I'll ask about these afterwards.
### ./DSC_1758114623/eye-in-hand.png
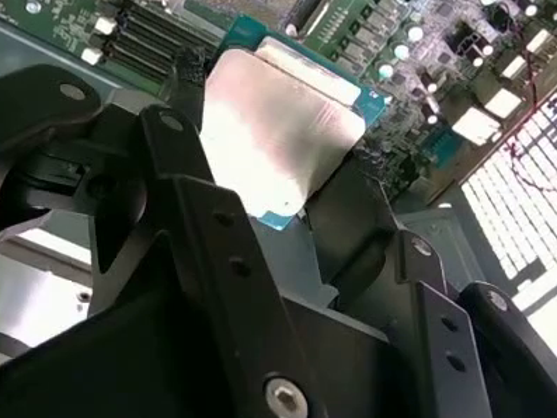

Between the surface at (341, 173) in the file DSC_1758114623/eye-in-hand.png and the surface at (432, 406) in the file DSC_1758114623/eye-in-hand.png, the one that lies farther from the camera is the surface at (341, 173) in the file DSC_1758114623/eye-in-hand.png.
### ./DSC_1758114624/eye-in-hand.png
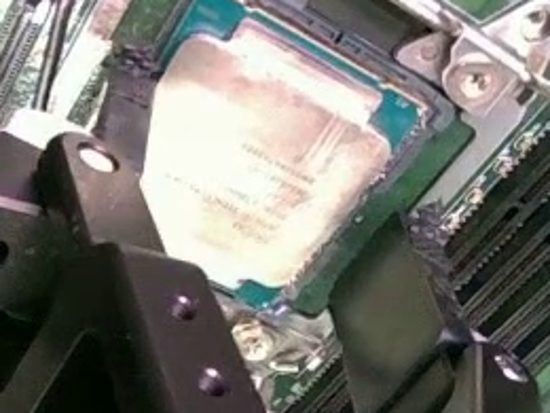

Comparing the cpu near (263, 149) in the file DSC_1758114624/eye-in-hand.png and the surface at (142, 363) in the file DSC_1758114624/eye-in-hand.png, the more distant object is the cpu near (263, 149) in the file DSC_1758114624/eye-in-hand.png.
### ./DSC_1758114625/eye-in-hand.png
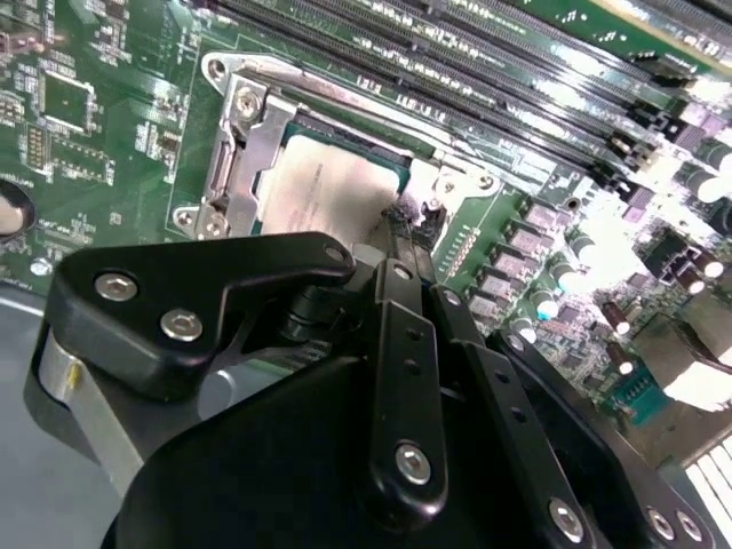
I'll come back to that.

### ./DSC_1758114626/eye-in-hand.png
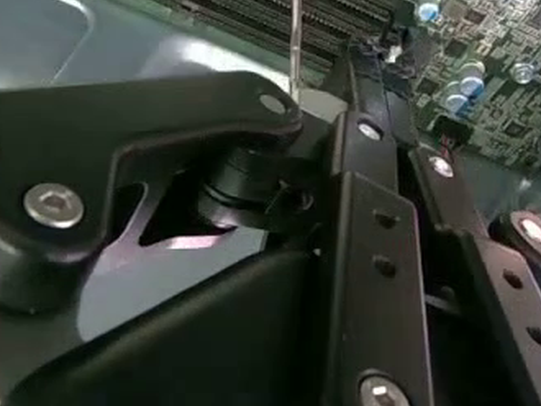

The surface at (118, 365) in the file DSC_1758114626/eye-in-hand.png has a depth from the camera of six centimetres.
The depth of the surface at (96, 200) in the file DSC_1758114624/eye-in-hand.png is ten centimetres.
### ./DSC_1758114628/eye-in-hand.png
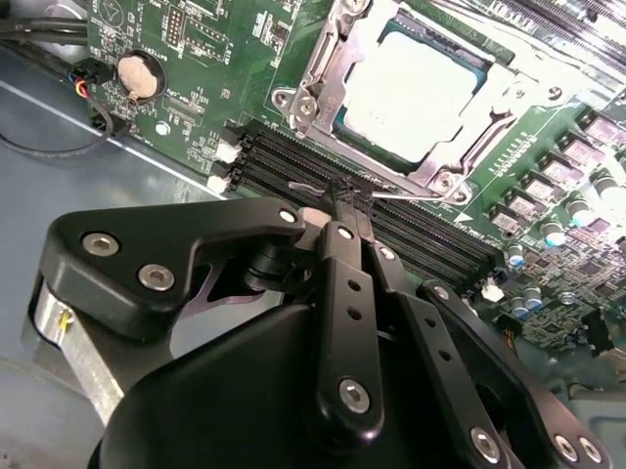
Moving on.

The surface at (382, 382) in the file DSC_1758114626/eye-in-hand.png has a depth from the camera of seven centimetres.
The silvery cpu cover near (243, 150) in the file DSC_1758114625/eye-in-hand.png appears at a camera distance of fifteen centimetres.
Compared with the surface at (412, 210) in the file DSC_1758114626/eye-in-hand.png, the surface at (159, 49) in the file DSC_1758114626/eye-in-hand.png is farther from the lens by twelve centimetres.
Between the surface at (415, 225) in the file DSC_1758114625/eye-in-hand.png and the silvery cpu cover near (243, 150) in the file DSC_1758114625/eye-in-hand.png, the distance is six centimetres.
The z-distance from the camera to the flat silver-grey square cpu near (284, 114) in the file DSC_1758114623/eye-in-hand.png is fourteen centimetres.
